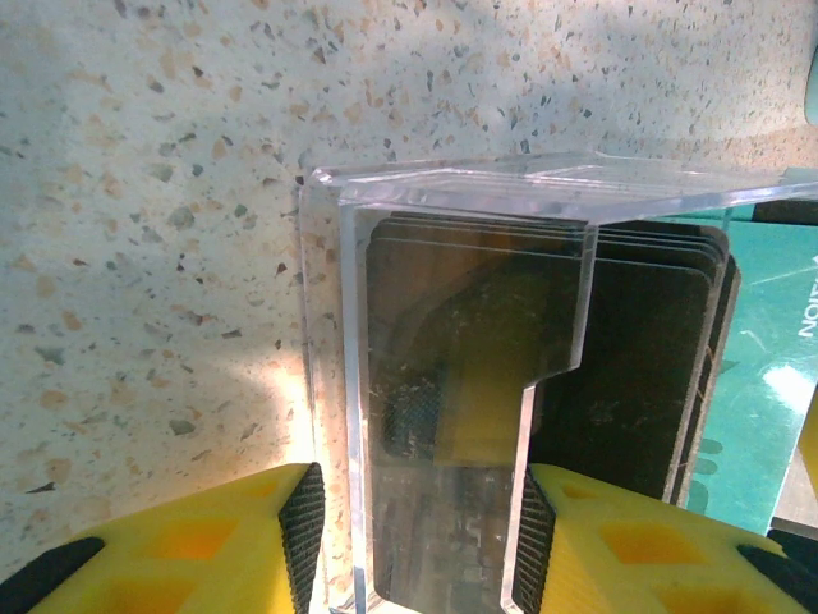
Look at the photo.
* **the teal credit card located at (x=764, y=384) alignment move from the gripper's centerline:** 7.2 cm to the right, 1.2 cm up
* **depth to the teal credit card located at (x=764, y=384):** 10.1 cm
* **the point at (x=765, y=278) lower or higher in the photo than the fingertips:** higher
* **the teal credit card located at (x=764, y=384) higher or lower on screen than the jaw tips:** higher
